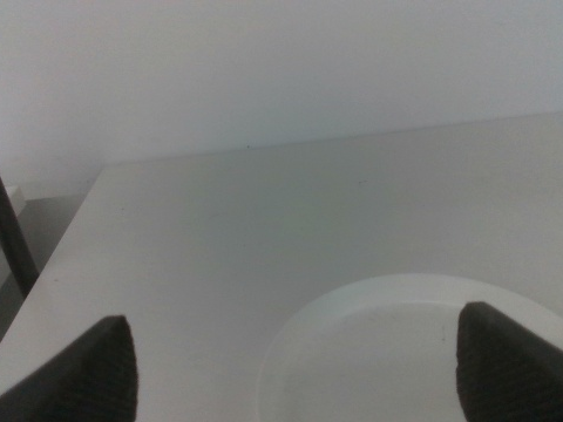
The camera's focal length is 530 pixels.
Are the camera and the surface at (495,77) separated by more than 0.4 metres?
yes
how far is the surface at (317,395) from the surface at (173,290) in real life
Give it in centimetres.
approx. 16.1 centimetres
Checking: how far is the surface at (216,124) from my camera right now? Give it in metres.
approx. 0.646 metres
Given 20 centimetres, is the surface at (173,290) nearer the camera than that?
no
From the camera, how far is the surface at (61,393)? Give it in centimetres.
approx. 8.4 centimetres
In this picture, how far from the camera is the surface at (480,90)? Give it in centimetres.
approx. 62.5 centimetres
